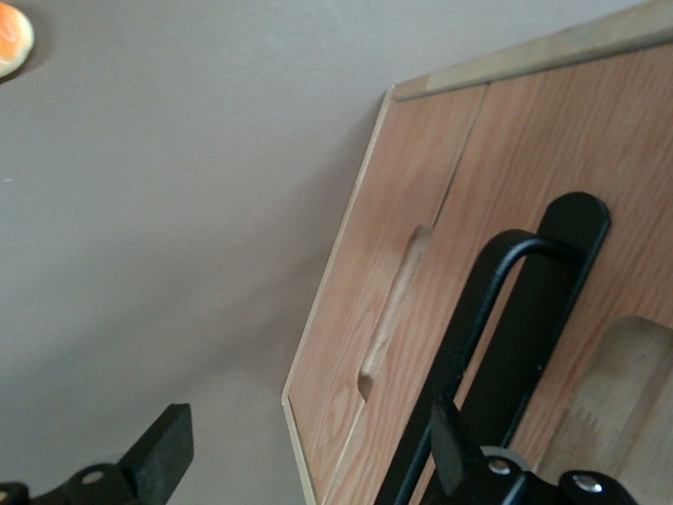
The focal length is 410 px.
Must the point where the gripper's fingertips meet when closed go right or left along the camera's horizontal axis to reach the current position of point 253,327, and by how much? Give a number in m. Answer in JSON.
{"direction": "left", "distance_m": 0.072}

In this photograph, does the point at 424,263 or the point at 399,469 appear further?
the point at 424,263

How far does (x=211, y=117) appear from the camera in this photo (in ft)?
1.129

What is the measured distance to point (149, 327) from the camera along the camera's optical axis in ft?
1.231

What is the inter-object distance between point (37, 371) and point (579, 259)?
1.396 ft

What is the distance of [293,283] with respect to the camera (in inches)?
15.81

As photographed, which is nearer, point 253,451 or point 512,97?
point 512,97

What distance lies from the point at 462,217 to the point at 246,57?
23.6 cm

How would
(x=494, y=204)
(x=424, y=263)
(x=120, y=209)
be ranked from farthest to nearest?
(x=120, y=209) > (x=424, y=263) > (x=494, y=204)

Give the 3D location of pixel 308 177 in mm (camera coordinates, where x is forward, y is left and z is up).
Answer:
(379, 29, 75)

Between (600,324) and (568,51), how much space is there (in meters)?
0.121

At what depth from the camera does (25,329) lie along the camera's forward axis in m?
0.347

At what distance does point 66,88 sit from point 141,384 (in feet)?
0.861

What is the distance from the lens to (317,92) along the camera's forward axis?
14.25 inches

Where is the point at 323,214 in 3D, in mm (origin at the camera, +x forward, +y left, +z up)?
(392, 16, 43)

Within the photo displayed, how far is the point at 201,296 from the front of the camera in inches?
14.98

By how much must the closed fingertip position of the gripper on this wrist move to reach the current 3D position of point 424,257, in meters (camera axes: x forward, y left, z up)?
(0.085, -0.064, 0.053)

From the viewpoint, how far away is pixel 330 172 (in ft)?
1.259

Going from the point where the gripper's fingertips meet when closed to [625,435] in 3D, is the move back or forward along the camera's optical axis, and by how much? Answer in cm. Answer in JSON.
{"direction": "back", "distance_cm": 3.9}

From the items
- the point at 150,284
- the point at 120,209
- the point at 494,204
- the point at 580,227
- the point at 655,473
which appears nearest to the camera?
the point at 655,473

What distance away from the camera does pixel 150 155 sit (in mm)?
339

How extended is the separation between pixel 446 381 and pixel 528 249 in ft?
0.186

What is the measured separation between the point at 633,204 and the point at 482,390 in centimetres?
9.0

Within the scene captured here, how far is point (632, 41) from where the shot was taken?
152 millimetres

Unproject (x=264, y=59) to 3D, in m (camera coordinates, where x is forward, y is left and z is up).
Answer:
(0.344, 0.064, 0.169)

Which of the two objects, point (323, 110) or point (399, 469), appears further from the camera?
point (323, 110)

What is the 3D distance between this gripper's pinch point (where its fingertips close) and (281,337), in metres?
0.255
